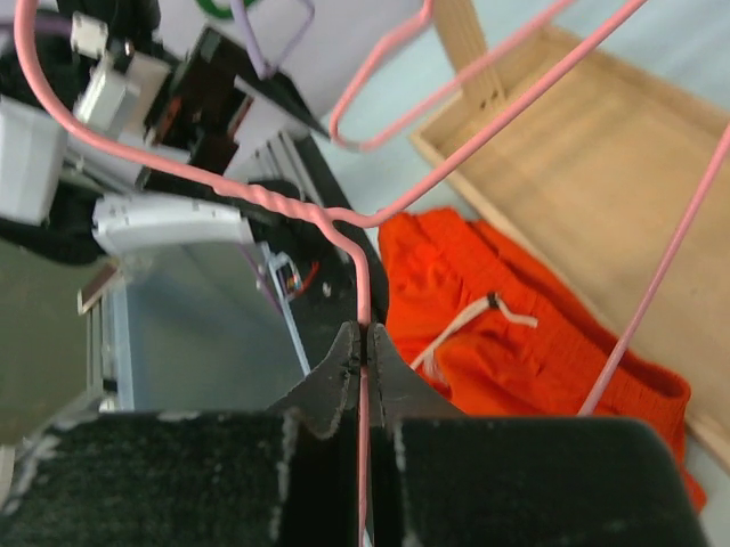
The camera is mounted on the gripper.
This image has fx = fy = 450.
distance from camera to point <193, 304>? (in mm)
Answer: 818
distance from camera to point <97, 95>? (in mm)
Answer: 316
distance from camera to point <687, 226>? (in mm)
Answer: 444
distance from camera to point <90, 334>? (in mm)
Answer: 978
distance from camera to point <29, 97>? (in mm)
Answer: 391
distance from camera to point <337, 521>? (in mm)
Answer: 63
